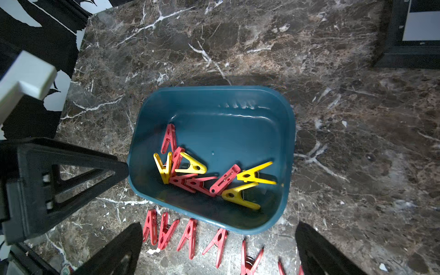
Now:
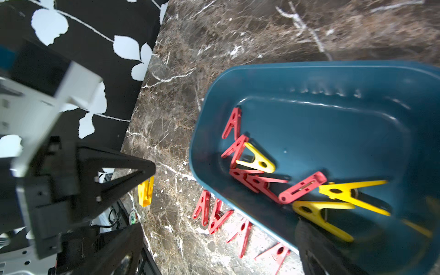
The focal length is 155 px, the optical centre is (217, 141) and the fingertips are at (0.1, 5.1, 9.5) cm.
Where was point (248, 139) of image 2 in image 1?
[184, 150]
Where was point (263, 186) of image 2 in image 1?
[199, 186]
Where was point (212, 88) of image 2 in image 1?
[143, 109]
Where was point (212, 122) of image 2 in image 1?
[147, 141]
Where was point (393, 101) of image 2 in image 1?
[268, 109]
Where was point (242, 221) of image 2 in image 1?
[187, 225]
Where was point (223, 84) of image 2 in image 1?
[153, 104]
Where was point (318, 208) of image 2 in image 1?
[237, 191]
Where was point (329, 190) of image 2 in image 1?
[242, 176]
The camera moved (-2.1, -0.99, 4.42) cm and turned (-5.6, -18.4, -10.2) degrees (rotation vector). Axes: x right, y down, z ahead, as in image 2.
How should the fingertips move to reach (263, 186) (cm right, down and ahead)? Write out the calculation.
Match in image 1: (199, 186)
Lens distortion: small
With the camera's turn undone = (199, 186) rotated by (5.6, 18.4, 10.2) degrees = (243, 171)
Parallax in x = 243 − 263 = -20 px
Pixels from centre = 243 − 217 = 26 px
Depth = (focal length × move right − pixels from centre × move ahead) / parallax = (155 × (-2.1) − 26 × 4.42) / (-20) = (-325.5 − 114.92) / (-20) = -440.42 / (-20) = 22.0 cm
Right of the camera ≈ 6.6 cm
Down from the camera ≈ 6.1 cm
From the fingertips = (right, down, depth) − fingertips = (6.6, 6.1, 22.0) − (0.1, 5.1, 9.5) = (6.5, 1.0, 12.5) cm
Between the fingers? no
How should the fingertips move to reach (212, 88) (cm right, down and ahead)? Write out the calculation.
Match in image 1: (143, 109)
Lens distortion: small, but non-square pixels can throw off triangulation
Estimated depth ≈ 23.8 cm
Right of the camera ≈ -0.8 cm
Down from the camera ≈ -7.6 cm
From the fingertips = (right, down, depth) − fingertips = (-0.8, -7.6, 23.8) − (0.1, 5.1, 9.5) = (-0.9, -12.7, 14.3) cm
Between the fingers? no
